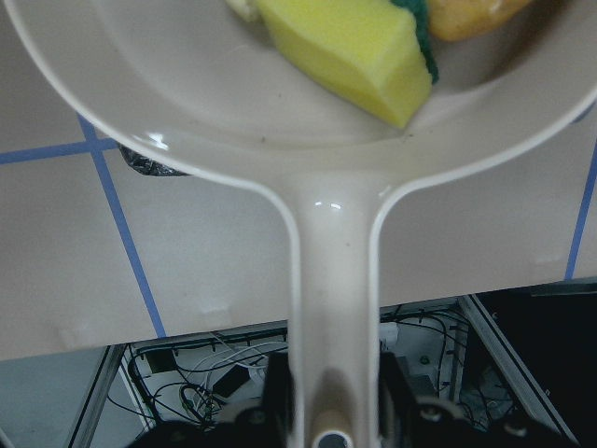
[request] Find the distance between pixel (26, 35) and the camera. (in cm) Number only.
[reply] 13.8
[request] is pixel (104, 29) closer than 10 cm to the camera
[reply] No.
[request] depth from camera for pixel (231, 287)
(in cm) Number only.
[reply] 46.4
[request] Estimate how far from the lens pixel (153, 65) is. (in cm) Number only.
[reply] 18.6
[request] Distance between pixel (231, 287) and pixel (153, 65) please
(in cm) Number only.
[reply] 30.9
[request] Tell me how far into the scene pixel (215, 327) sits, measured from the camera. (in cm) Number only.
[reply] 48.7
